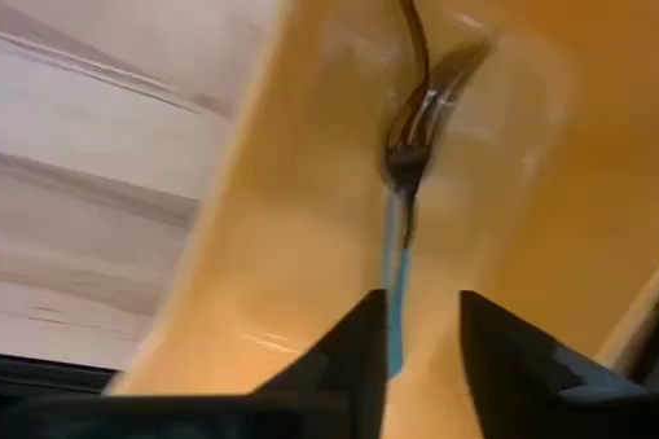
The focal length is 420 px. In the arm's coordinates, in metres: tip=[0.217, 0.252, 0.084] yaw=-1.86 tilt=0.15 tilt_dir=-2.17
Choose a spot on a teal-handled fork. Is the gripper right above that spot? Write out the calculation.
Teal-handled fork: pixel (399, 207)
Spot straight below the gripper: (383, 196)
Offset right in the picture ≈ 0.008 m
Offset up in the picture ≈ -0.006 m
Picture right, in the arm's axes = (cos(yaw), sin(yaw)) = (cos(-1.86), sin(-1.86)) = (-0.285, -0.958)
Picture up, in the arm's axes = (-sin(yaw), cos(yaw)) = (0.958, -0.285)
Move = offset right × picture right + offset up × picture up = 0.008 × (-0.285, -0.958) + (-0.006) × (0.958, -0.285) = (-0.008, -0.006) m
Goal = tip + move = (0.217, 0.252) + (-0.008, -0.006) = (0.209, 0.246) m
Distance to move = √((-0.008)² + (-0.006)²) = 0.010 m
Lined up (within 0.02 m)? 0.010 < 0.02, so yes
